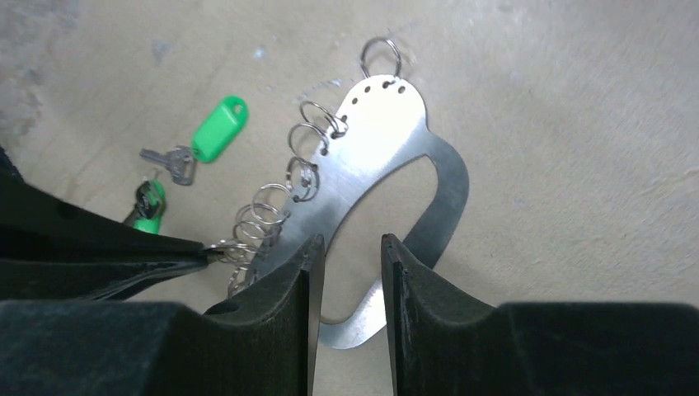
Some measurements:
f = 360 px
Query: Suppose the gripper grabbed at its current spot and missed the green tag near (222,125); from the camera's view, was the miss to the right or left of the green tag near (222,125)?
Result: right
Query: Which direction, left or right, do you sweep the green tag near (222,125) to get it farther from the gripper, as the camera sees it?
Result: left
